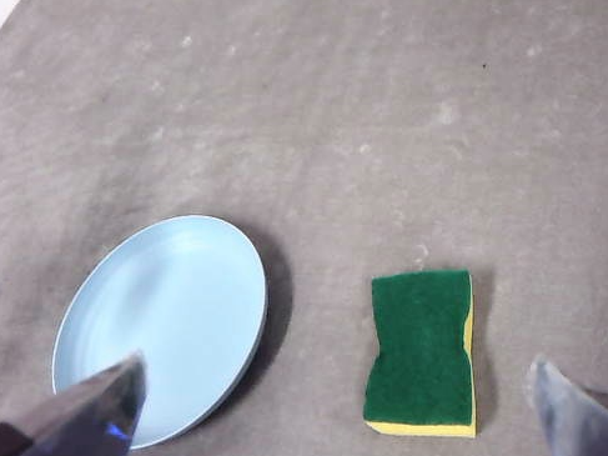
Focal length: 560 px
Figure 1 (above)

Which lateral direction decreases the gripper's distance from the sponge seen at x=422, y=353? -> Right.
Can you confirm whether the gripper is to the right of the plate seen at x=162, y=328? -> Yes.
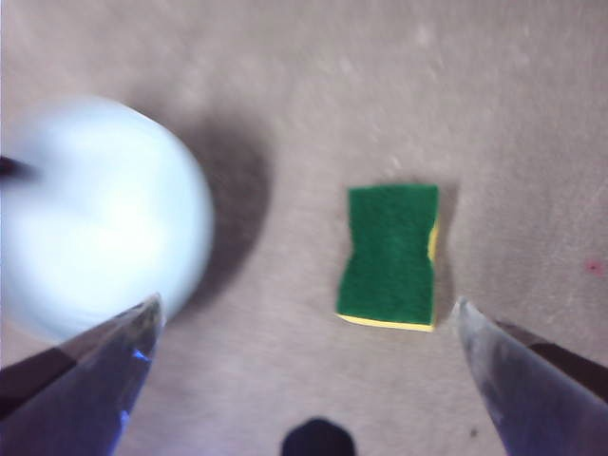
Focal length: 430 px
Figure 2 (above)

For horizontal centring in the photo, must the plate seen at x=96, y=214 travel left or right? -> Right.
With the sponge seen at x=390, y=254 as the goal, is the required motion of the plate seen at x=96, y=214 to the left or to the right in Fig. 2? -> Right.
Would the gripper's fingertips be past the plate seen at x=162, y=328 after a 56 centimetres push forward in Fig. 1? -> Yes.
